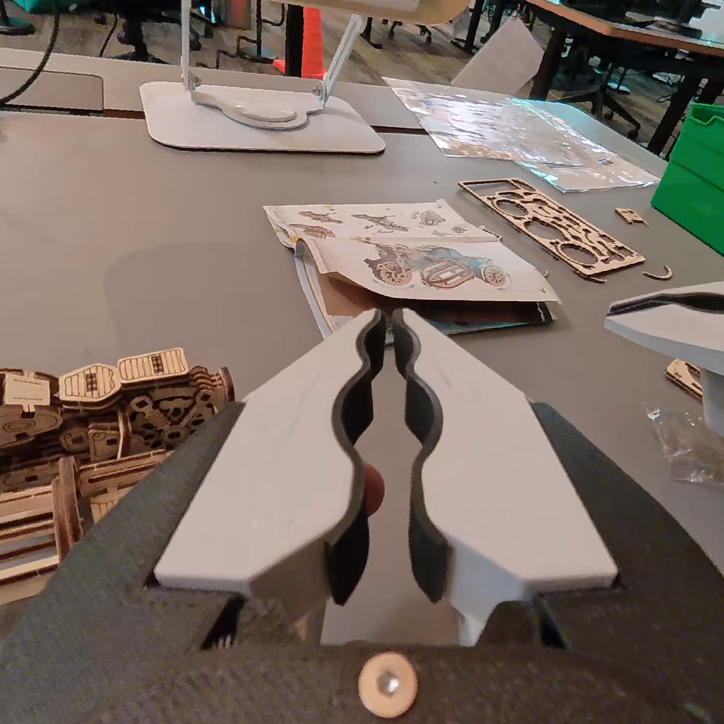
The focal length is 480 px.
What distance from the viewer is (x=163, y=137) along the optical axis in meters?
0.432

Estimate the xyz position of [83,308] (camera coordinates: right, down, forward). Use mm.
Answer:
(-148, -29, 272)

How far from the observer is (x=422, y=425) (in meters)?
0.105

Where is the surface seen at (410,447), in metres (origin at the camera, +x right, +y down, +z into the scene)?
(0.024, 0.041, 0.235)

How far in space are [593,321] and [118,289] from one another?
12.19 inches

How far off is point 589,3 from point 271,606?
2.748 m

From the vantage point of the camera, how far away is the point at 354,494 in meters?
0.076

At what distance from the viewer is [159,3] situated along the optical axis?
1897 mm

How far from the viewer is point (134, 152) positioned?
16.20 inches

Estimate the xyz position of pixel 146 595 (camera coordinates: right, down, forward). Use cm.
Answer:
(-2.7, 3.0, 6.5)

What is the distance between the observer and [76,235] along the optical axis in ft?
1.044

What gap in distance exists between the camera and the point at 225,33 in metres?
3.430

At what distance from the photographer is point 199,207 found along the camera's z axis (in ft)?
1.198

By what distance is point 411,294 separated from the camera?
0.891ft

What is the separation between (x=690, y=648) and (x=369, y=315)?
0.301 ft
